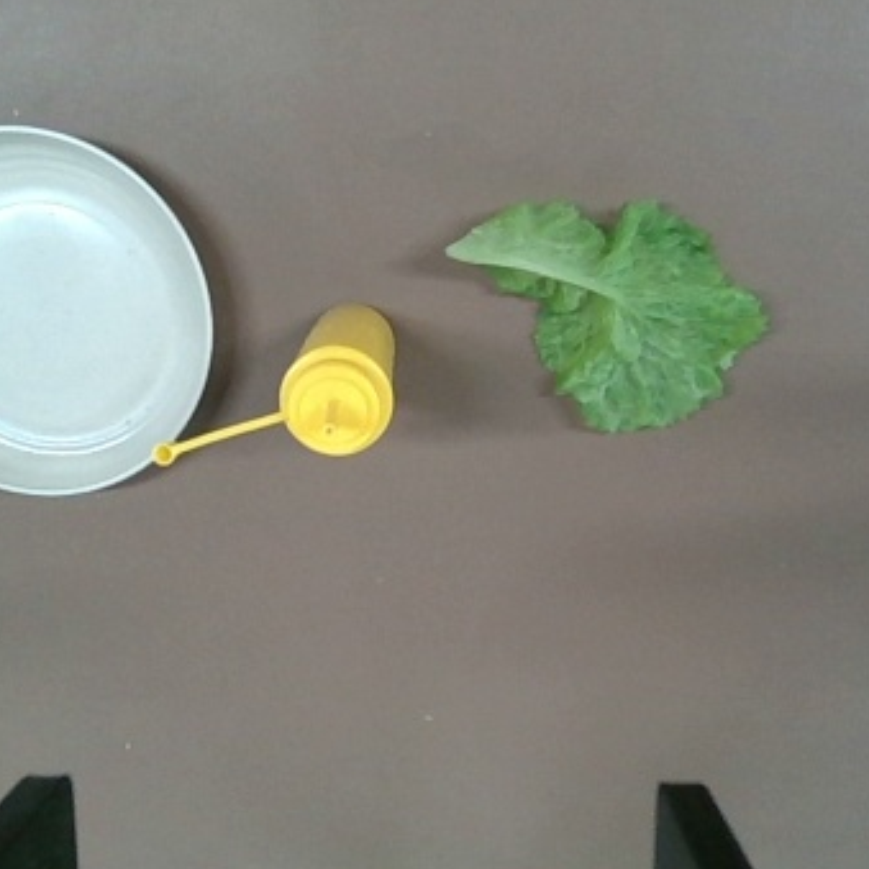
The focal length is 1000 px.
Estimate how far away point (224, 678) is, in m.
0.614
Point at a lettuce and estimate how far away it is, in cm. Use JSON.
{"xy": [647, 324], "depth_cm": 52.7}
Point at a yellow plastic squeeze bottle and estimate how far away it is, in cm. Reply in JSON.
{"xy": [339, 383], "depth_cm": 40.7}
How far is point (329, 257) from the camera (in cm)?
54.1
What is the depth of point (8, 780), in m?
0.639
